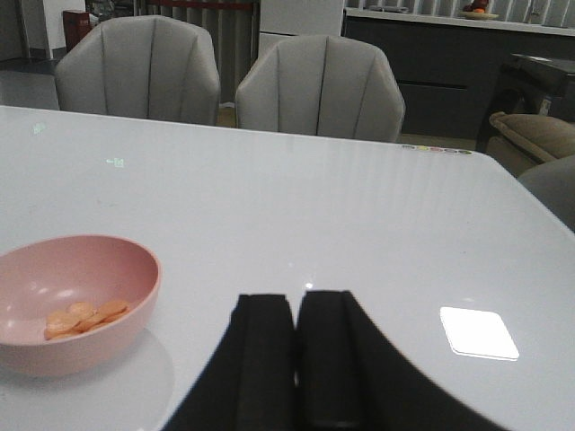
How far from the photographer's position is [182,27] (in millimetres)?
1344

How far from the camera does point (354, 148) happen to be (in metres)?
0.88

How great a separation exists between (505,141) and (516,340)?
1.40 metres

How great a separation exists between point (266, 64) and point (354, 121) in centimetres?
30.3

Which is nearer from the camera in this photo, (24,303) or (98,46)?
(24,303)

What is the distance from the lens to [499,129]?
5.472 feet

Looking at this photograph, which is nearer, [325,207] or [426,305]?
[426,305]

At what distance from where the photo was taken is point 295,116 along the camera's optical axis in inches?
52.39

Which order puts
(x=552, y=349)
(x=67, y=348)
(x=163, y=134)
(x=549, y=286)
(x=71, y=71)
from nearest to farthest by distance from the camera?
(x=67, y=348), (x=552, y=349), (x=549, y=286), (x=163, y=134), (x=71, y=71)

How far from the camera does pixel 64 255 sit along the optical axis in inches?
14.89

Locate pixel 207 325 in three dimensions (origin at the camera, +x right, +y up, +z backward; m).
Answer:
(-0.067, -0.104, -0.382)

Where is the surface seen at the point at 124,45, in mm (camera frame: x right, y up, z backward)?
(-486, 484, -1349)

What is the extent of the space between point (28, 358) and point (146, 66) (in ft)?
4.11

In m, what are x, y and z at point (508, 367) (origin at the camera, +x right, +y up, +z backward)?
(0.186, -0.135, -0.371)

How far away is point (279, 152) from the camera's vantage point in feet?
2.68

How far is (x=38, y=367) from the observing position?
0.924 feet

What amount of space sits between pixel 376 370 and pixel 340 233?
0.47 metres

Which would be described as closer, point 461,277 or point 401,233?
point 461,277

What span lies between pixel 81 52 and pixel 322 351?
1.43 m

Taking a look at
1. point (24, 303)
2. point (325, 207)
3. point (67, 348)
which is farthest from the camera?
point (325, 207)

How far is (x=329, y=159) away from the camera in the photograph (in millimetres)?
805

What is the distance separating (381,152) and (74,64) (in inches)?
37.51

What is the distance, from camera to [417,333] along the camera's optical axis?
39.9cm
